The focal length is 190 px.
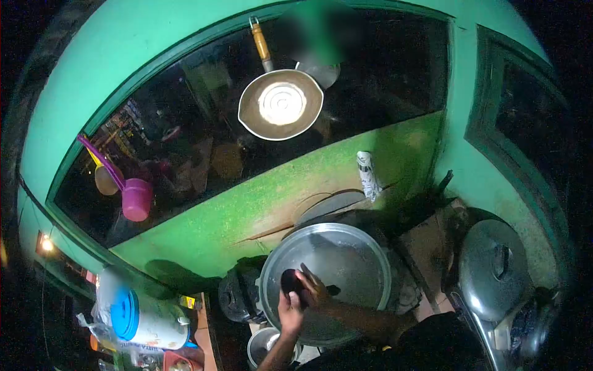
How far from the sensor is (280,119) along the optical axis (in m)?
0.497

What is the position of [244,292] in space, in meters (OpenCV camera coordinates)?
(-0.206, 0.425, 0.743)

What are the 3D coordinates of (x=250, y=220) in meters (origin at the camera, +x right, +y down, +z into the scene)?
(-0.170, 0.103, 0.777)

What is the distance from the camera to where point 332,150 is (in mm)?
672

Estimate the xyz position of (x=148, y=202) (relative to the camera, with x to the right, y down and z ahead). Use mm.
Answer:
(-427, 19, 448)

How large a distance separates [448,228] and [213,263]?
130.0 centimetres

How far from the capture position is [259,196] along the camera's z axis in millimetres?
699

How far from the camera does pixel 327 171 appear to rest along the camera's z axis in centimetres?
73.2

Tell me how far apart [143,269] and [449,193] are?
2078 millimetres

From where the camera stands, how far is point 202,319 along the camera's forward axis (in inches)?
28.98

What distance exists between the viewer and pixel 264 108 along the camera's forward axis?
0.477m

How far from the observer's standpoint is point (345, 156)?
27.70 inches

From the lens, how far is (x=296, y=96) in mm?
462

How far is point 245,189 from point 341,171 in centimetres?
38.6

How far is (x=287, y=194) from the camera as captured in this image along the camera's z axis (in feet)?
2.433
